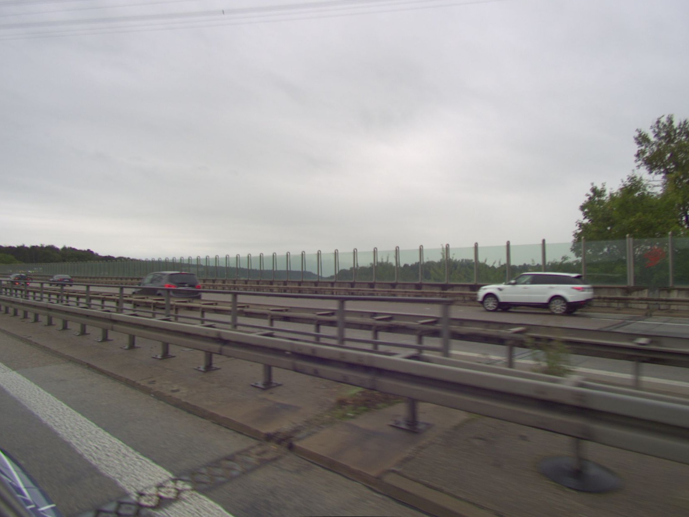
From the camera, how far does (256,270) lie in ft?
136

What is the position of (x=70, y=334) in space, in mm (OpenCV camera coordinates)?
(-6454, 1731, 10251)

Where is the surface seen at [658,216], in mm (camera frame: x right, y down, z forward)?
(16955, -2189, 22885)

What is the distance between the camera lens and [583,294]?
1720 cm

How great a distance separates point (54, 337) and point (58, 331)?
1485 mm

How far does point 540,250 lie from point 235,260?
97.6ft

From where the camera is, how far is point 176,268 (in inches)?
2078

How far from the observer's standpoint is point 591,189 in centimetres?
2939

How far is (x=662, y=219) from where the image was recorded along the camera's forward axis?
22.9m

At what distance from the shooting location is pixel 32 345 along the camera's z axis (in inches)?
349

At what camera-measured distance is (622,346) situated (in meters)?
16.2

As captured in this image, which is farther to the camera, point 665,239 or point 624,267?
point 665,239

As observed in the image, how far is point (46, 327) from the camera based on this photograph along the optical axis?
11.7 metres

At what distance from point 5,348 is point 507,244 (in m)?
23.1

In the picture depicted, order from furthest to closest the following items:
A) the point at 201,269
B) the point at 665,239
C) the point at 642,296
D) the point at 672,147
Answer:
the point at 201,269
the point at 672,147
the point at 665,239
the point at 642,296

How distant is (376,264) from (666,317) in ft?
58.5

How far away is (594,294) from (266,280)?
29561 mm

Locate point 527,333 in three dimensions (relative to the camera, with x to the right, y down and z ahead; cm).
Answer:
(490, 194, 1141)

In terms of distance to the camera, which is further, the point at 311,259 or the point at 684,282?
the point at 311,259

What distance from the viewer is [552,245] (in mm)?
23141

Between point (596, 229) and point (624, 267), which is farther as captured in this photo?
point (596, 229)

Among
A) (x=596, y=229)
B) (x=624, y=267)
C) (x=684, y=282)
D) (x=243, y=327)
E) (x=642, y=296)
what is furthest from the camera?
(x=596, y=229)

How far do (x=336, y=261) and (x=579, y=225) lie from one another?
17.6 m
